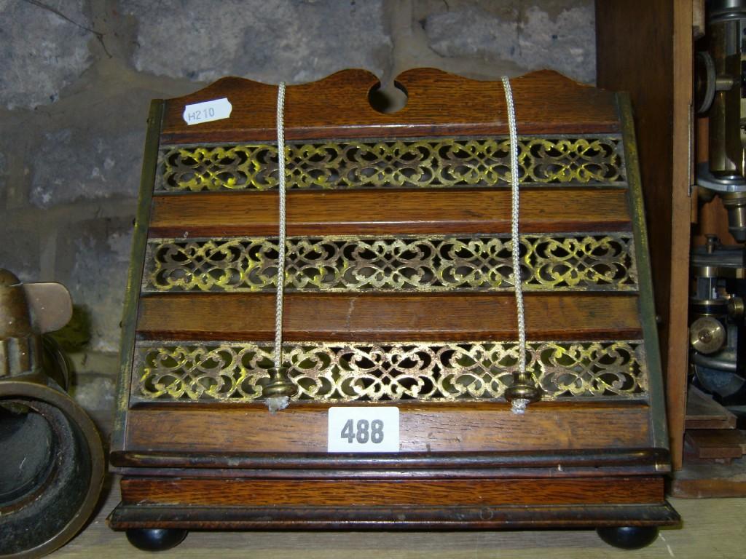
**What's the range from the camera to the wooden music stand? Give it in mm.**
647 millimeters

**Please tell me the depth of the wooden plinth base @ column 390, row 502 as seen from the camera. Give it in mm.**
626 millimeters

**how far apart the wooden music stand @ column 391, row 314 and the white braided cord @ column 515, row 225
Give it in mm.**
100 millimeters

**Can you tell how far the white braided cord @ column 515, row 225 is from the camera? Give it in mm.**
659 millimeters

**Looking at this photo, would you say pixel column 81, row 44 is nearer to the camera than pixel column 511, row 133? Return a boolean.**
false

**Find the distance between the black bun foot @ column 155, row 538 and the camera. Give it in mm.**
637 millimeters

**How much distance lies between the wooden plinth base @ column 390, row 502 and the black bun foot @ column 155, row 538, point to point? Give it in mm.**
151 millimeters

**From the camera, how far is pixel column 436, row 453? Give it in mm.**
620 millimeters

